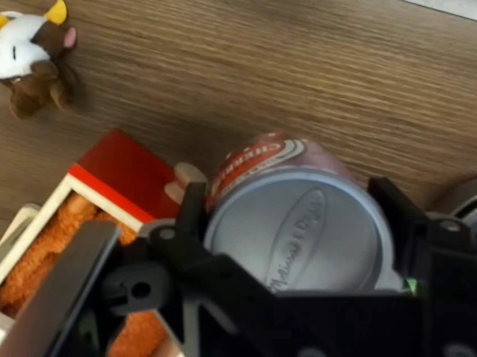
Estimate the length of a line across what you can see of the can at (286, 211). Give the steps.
Actual span ≈ 5.8 cm
Opposite edges: (210, 211), (382, 212)
Span in pixels = √((382 - 210)² + (212 - 211)²) = 172 px
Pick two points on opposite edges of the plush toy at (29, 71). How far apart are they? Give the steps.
Actual span ≈ 6.2 cm
Opposite edges: (19, 12), (36, 110)
Span in pixels = √((36 - 19)² + (110 - 12)²) = 99 px
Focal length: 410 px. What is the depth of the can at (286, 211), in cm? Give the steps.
Depth = focal length · actual span / span in pixels = 410 · 5.8 / 172 = 13.8 cm
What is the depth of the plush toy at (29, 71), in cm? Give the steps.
Depth = focal length · actual span / span in pixels = 410 · 6.2 / 99 = 25.7 cm
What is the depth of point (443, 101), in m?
0.28
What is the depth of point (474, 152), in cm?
29.6
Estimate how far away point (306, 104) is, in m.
0.29
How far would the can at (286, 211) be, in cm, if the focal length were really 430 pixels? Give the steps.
Depth = focal length · actual span / span in pixels = 430 · 5.8 / 172 = 14.5 cm
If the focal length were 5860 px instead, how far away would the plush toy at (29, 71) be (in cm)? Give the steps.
Depth = focal length · actual span / span in pixels = 5860 · 6.2 / 99 = 367.0 cm
